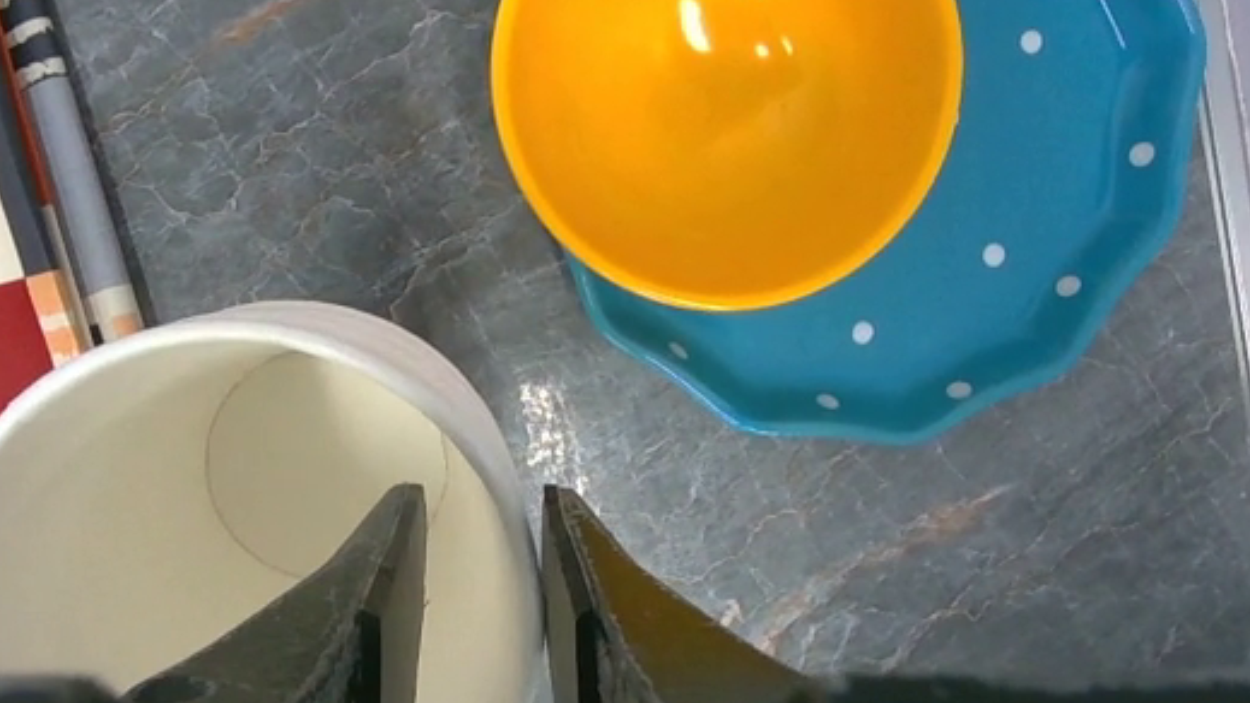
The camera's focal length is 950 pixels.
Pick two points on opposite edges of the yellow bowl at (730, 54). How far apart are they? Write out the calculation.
True size ≈ 11.1 cm
Opposite edges: (492, 67), (962, 67)
Size in the image = 962 − 492 = 470 px
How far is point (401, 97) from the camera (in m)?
0.28
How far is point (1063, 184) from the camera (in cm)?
28.6
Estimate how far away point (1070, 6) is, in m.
0.28
